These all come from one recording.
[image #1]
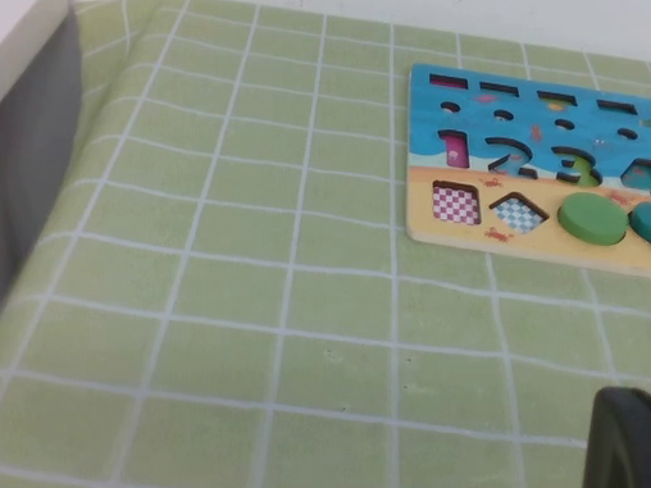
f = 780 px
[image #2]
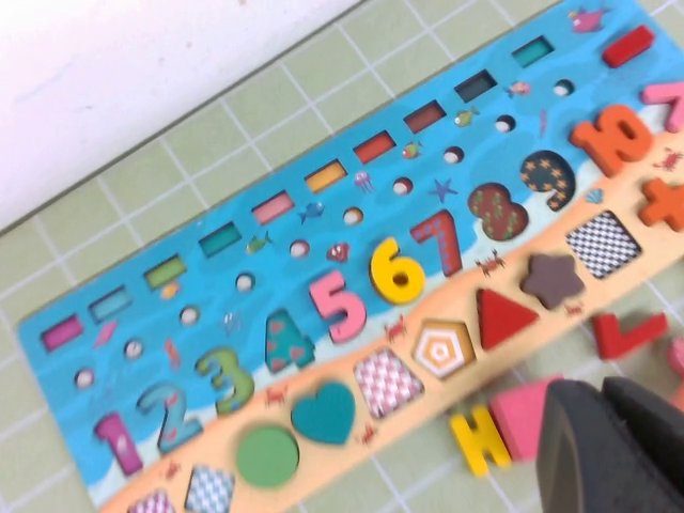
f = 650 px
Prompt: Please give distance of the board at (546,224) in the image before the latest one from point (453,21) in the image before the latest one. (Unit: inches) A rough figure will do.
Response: approximately 9 in

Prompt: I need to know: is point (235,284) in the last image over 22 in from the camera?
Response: no

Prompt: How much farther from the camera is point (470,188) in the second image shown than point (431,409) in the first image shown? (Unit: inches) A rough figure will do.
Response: 4 in

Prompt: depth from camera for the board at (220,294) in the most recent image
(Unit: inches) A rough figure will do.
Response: approximately 16 in

